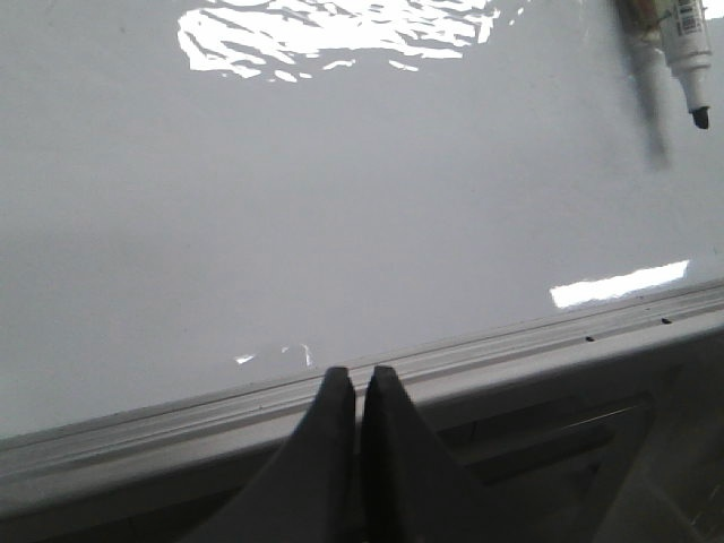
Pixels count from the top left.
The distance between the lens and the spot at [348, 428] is four inches.
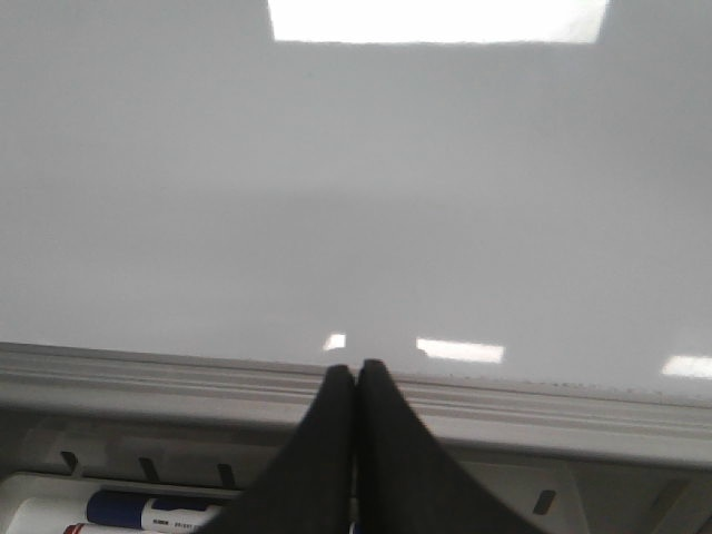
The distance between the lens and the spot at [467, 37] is nine inches.
